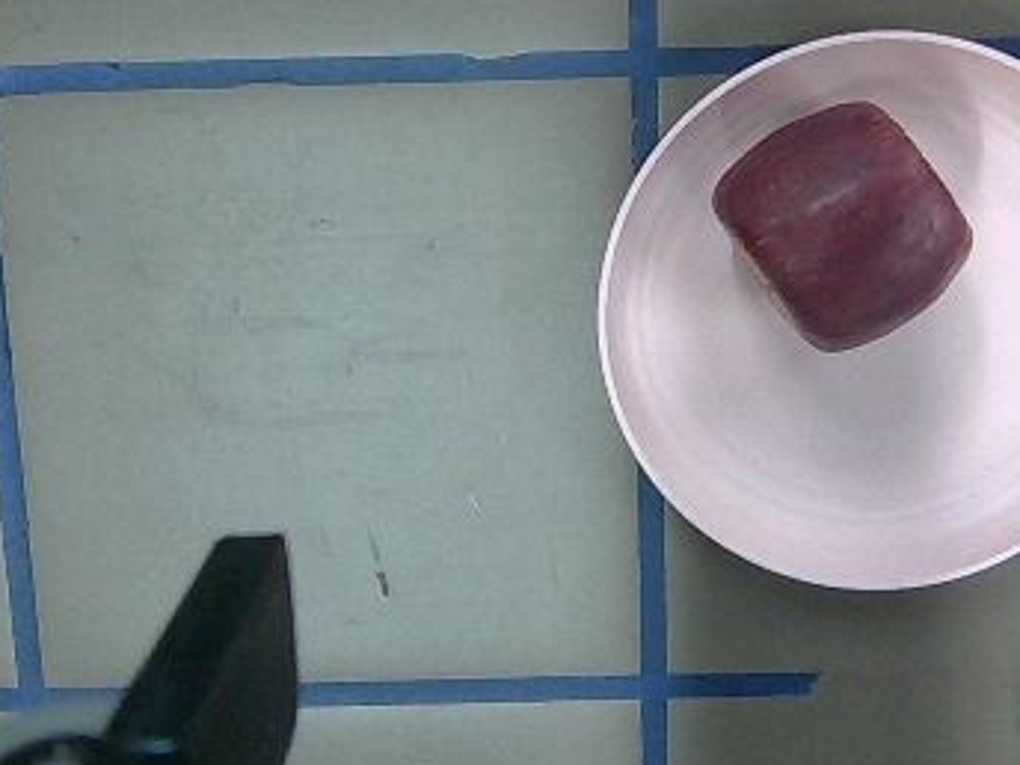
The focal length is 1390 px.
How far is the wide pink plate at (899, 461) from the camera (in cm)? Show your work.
True span: about 19.5 cm
Edges: (883, 34), (883, 588)
Span in the image = 588 - 34 = 554 px
Distance = focal length * true span / span in the image = 1390 * 19.5 / 554 = 48.9 cm
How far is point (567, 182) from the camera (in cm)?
49.6
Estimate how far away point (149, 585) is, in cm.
52.0
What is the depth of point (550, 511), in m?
0.515
